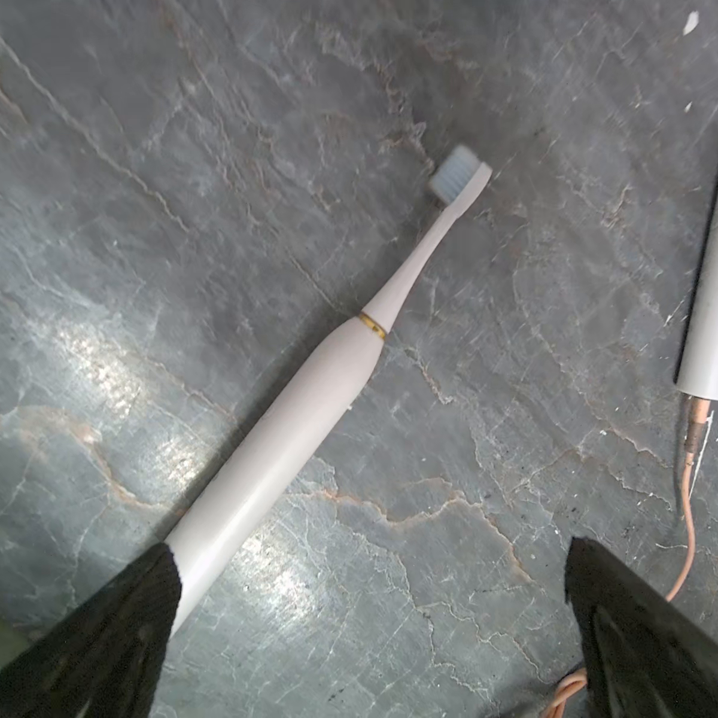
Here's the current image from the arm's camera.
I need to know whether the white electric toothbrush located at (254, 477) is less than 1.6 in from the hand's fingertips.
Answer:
nope
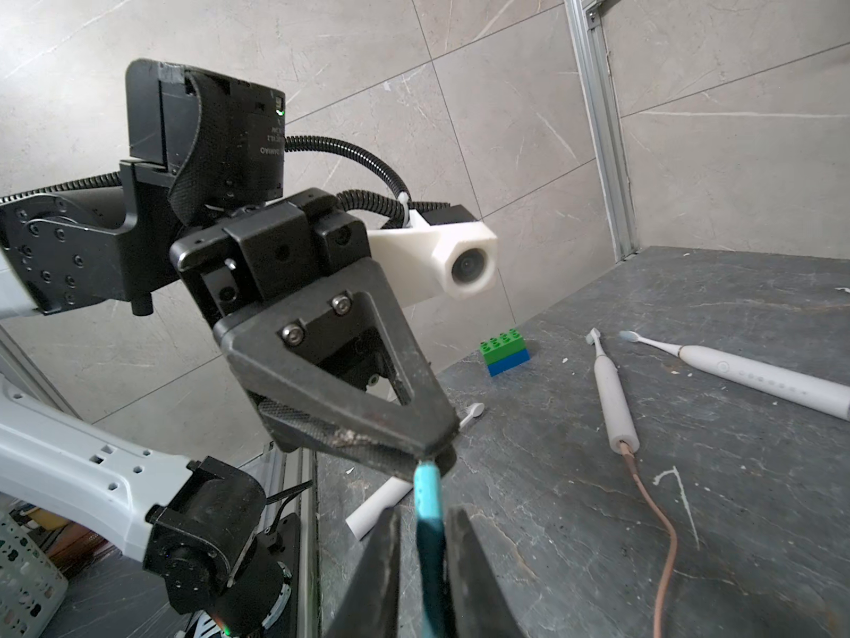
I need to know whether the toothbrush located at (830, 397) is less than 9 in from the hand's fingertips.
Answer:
nope
